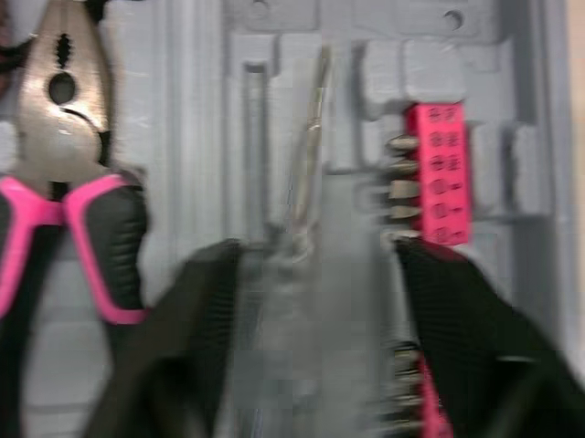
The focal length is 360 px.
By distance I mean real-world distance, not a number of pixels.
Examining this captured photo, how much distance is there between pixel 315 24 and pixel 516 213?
0.303 feet

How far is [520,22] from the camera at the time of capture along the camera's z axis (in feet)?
0.388

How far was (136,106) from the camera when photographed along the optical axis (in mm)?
105

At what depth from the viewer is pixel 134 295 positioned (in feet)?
0.335

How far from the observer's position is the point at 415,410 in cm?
10.9

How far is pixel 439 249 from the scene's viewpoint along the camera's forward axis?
0.099 metres

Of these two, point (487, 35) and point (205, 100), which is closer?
point (205, 100)

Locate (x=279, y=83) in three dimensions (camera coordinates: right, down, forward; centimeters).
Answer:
(-0.4, -4.0, 10.6)

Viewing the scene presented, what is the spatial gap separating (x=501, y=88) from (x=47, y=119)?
0.471 ft

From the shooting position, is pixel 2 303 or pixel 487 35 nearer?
pixel 2 303

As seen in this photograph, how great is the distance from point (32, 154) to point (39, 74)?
2.5cm

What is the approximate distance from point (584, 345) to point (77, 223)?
0.496 ft

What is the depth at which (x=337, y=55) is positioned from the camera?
119 millimetres

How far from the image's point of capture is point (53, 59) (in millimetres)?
105

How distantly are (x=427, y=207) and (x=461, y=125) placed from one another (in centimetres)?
2.9

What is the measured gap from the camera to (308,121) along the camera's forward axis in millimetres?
108

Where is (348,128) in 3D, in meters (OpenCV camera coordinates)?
(0.018, -0.030, 0.116)

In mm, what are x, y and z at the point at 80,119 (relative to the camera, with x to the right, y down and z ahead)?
(-62, -29, 104)

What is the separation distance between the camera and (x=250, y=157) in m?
0.109

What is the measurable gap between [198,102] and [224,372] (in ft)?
0.243
